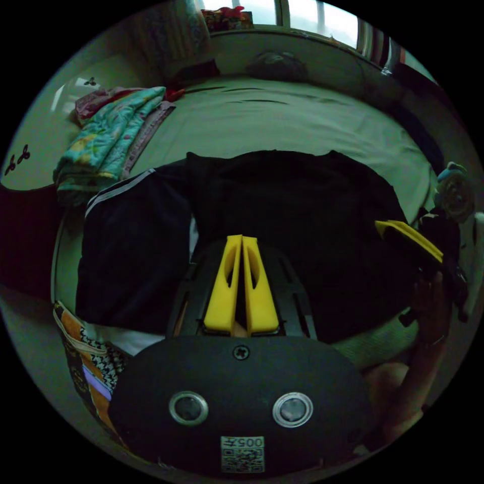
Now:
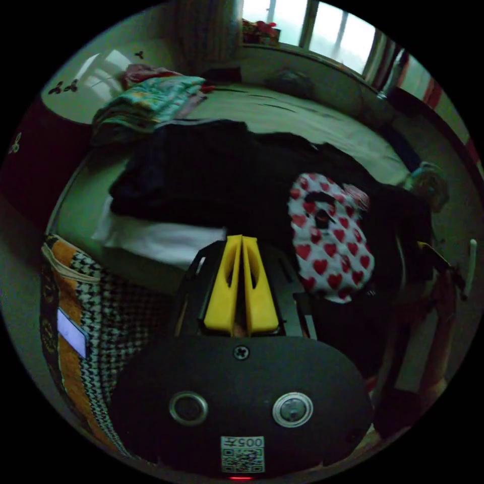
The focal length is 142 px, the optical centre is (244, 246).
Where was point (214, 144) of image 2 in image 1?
[153, 226]
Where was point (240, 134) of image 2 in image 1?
[188, 190]
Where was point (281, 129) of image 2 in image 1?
[267, 138]
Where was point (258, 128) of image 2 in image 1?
[231, 146]
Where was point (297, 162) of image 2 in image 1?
[287, 207]
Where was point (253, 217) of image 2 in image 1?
hidden
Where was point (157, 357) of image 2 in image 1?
on the gripper
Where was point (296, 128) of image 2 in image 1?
[287, 132]
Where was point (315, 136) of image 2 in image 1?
[316, 139]
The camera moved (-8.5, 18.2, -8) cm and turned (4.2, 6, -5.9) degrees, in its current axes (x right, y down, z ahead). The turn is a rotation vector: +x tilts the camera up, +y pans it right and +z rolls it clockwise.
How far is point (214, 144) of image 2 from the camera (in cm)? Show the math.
In image 1: (153, 226)
Lens distortion: too large to triangulate
Depth ~ 25.0 cm
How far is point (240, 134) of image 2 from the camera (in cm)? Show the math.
In image 1: (188, 190)
Lens distortion: too large to triangulate
Depth ~ 27.1 cm
